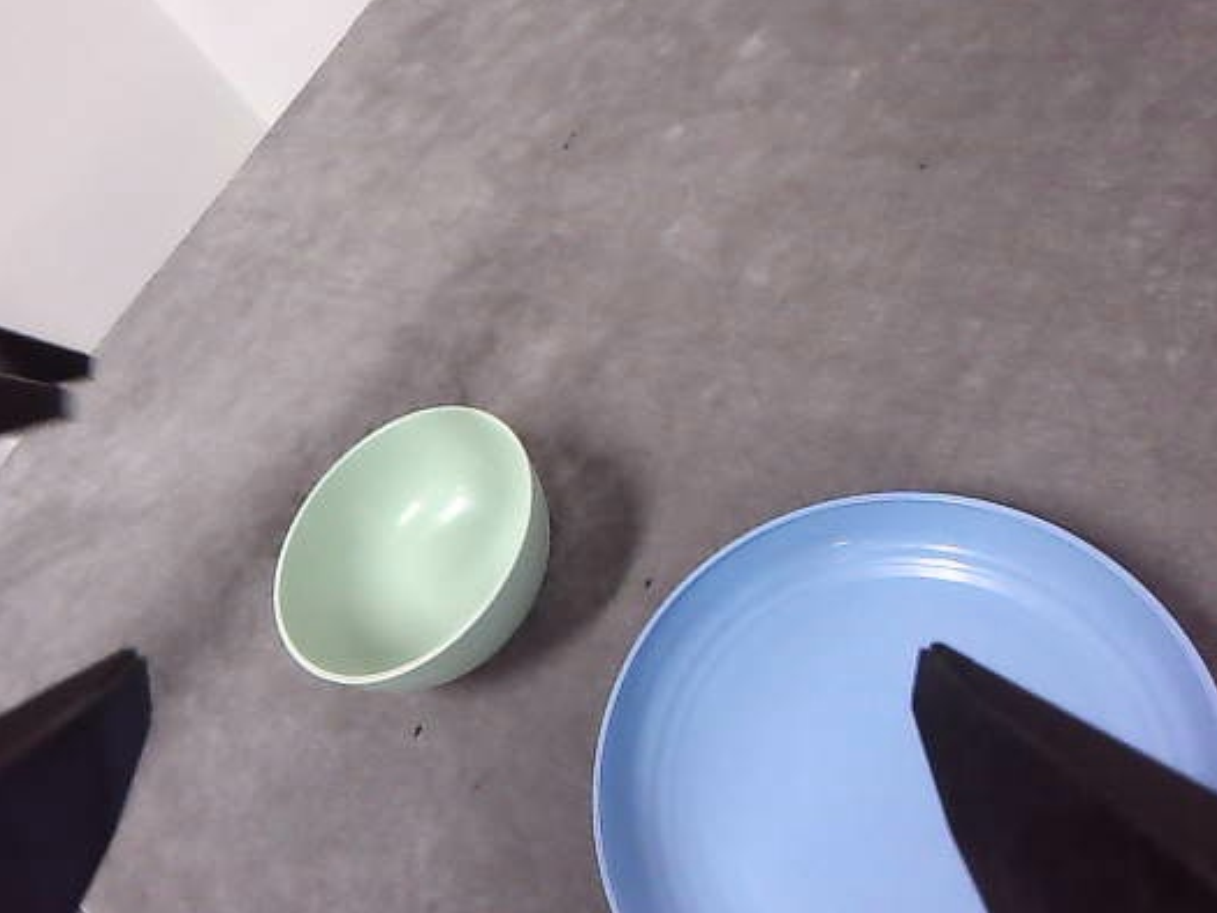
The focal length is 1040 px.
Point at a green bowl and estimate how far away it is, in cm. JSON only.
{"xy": [411, 561], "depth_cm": 51.8}
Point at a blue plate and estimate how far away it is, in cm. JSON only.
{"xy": [777, 851], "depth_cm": 35.4}
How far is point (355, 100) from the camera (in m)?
0.83
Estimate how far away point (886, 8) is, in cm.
57.6
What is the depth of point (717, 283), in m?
0.52
